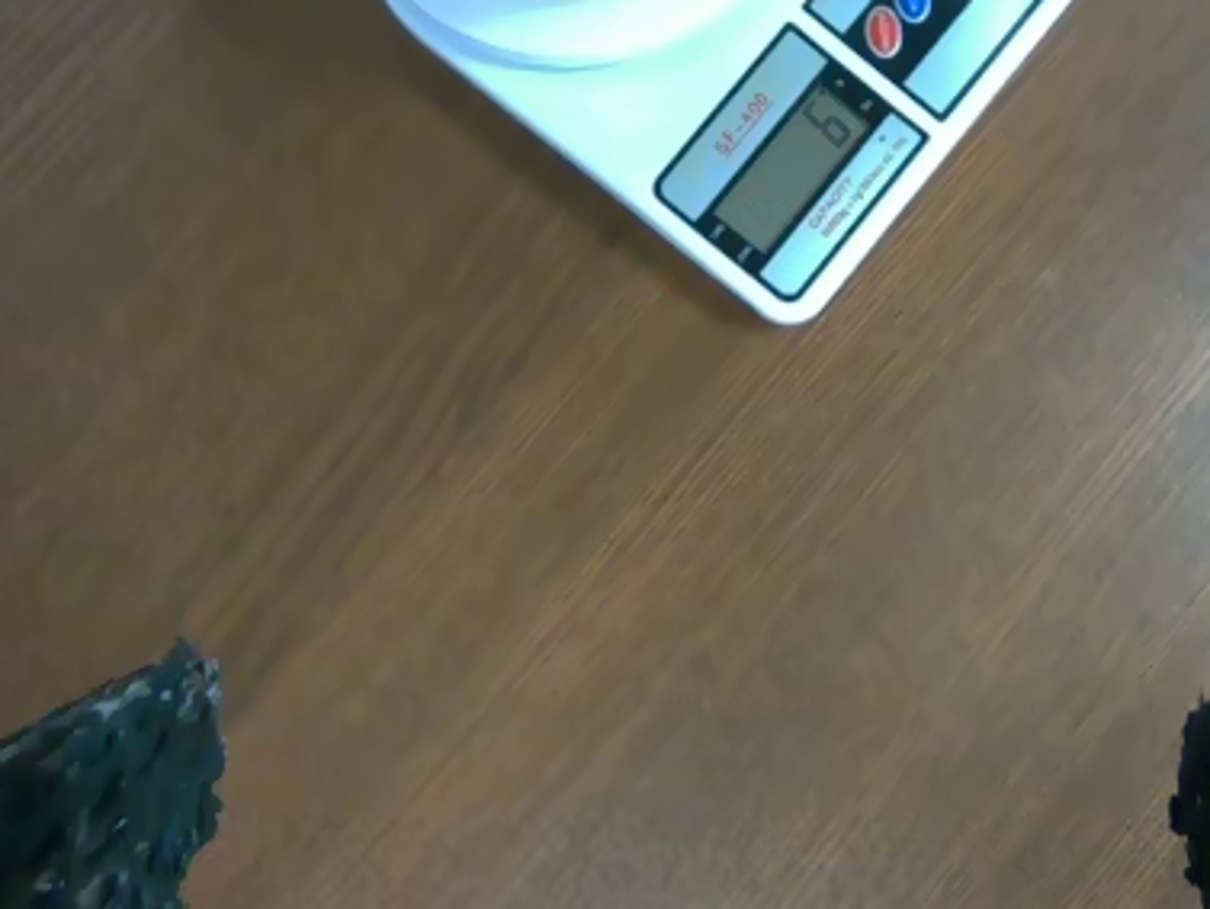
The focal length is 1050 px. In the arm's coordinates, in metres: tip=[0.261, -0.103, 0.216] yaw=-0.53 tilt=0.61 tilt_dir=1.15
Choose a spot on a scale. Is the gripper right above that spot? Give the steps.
Scale: at (762, 91)
Where the gripper would land: (768, 587)
Error right in the picture ≈ -0.001 m
Error up in the picture ≈ 0.149 m
Picture right, in the arm's axes = (cos(yaw), sin(yaw)) = (cos(-0.53), sin(-0.53)) = (0.863, -0.506)
Picture up, in the arm's axes = (-sin(yaw), cos(yaw)) = (0.506, 0.863)
Move = error right × picture right + error up × picture up = -0.001 × (0.863, -0.506) + 0.149 × (0.506, 0.863) = (0.075, 0.129) m
Goal = tip + move = (0.261, -0.103) + (0.075, 0.129) = (0.336, 0.026) m
Length of the move = √(0.075² + 0.129²) = 0.149 m
Lined up (within 0.02 m)? 0.149 ≥ 0.02, so no
